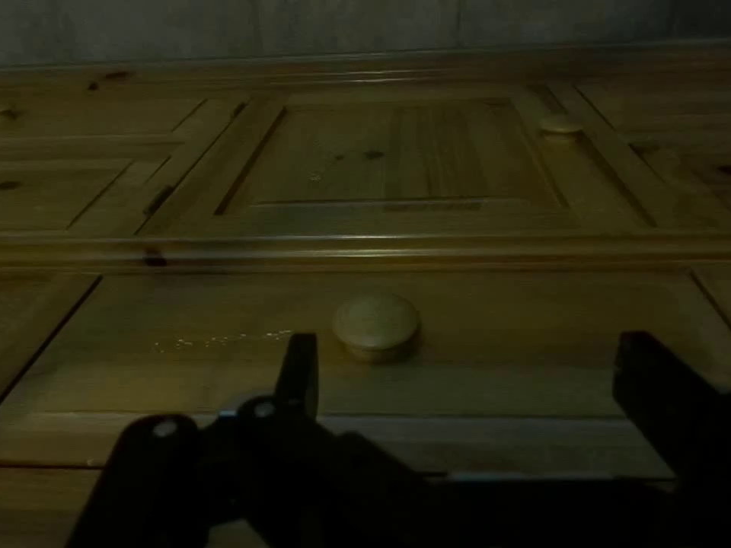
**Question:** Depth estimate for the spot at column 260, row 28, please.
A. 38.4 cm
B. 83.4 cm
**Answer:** B

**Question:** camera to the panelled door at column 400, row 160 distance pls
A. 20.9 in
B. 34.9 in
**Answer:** A

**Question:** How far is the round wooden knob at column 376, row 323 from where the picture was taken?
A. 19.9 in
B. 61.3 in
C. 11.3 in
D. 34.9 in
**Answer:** C

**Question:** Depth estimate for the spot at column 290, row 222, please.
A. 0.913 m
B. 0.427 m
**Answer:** B

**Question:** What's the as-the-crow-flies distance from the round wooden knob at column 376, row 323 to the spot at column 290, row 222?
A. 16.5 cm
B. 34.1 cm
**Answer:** A

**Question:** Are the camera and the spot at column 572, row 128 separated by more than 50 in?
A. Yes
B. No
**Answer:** B

